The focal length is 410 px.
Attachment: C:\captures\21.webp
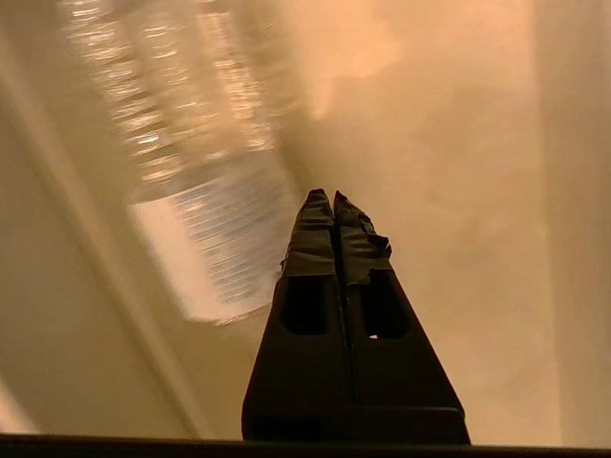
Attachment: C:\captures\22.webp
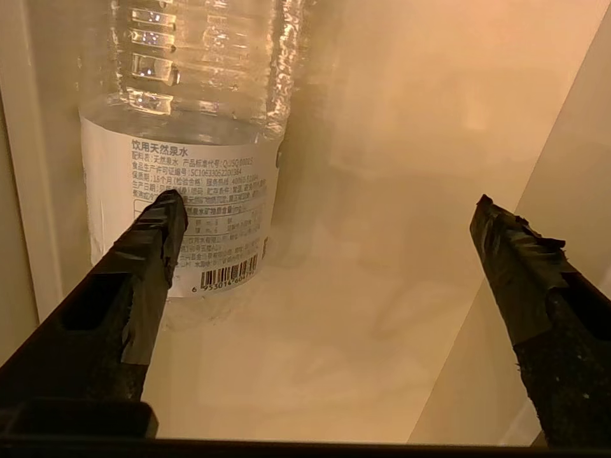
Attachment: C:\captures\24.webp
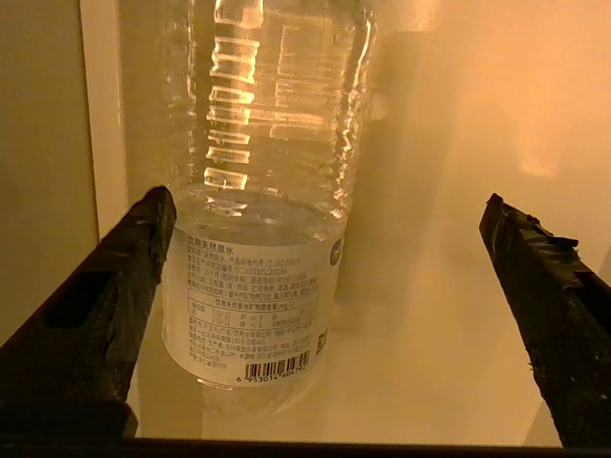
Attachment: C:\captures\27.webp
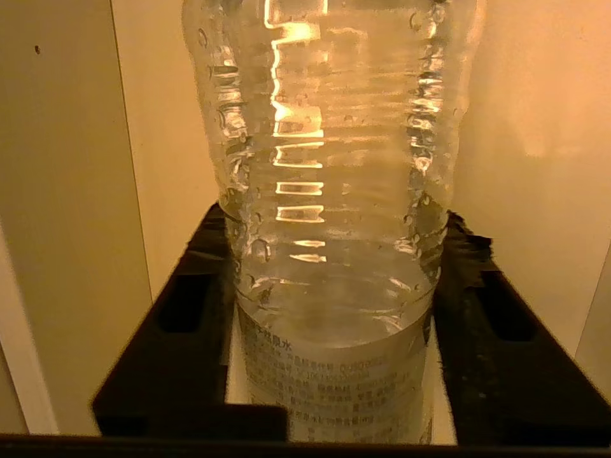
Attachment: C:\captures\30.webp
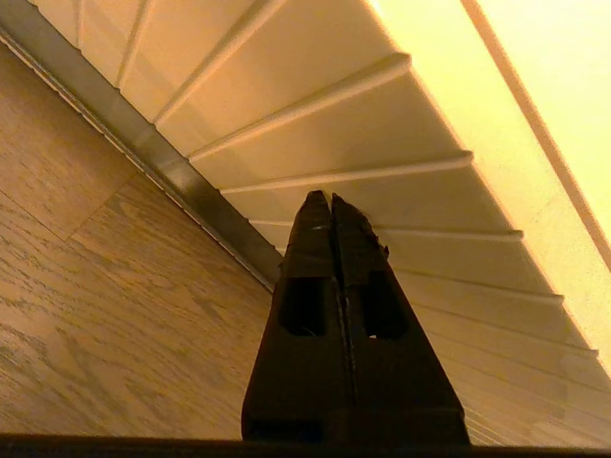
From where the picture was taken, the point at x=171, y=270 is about 20 cm away.
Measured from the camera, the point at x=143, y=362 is 19 cm away.
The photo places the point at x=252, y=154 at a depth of 13 cm.
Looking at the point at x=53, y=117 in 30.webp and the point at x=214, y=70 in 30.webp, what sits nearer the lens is the point at x=214, y=70 in 30.webp.
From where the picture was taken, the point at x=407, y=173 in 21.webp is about 20 cm away.
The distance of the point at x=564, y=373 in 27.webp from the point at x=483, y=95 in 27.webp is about 10 cm.
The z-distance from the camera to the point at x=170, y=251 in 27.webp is 18 cm.
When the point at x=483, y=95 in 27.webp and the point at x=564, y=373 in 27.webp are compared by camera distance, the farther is the point at x=483, y=95 in 27.webp.
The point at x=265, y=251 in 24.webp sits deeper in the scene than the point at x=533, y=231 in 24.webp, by 3 cm.
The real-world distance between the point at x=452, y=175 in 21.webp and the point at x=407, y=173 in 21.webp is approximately 2 cm.
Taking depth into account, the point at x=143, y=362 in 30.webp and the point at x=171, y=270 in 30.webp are 5 cm apart.
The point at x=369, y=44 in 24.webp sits 15 cm from the camera.
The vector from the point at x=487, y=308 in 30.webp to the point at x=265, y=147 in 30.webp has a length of 8 cm.
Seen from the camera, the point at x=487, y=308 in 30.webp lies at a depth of 12 cm.
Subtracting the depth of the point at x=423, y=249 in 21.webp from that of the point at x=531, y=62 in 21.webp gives -4 cm.
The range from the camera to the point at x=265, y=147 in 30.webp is 12 cm.
